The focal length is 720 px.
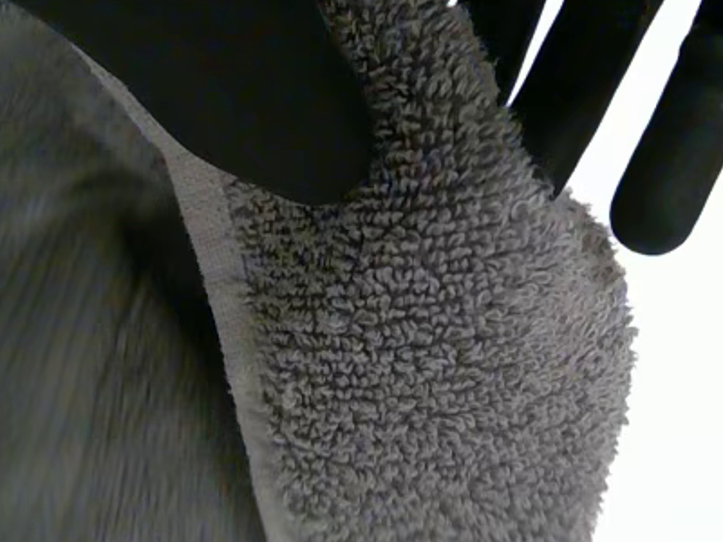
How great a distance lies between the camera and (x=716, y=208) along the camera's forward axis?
0.450m

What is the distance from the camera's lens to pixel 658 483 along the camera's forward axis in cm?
31.9

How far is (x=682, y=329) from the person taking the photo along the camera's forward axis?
1.225ft

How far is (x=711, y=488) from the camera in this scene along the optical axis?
13.38 inches

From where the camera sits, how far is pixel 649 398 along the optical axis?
0.337 meters

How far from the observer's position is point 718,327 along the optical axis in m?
0.397

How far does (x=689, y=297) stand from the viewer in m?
0.390

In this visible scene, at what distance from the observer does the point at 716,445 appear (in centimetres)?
35.6

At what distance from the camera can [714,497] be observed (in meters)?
0.340
